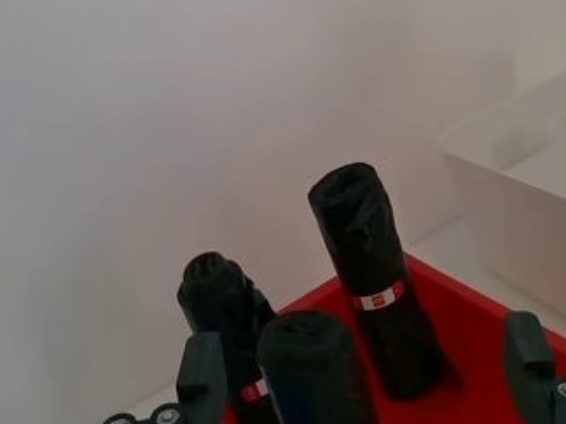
The z-distance from the camera to the surface at 460,255 is 60.0 centimeters.
distance from the surface at 7,344 to the surface at 126,299 is roughly 8.4 centimeters
Straight-line distance, the surface at 301,278 to the surface at 460,255: 13.9 centimeters.
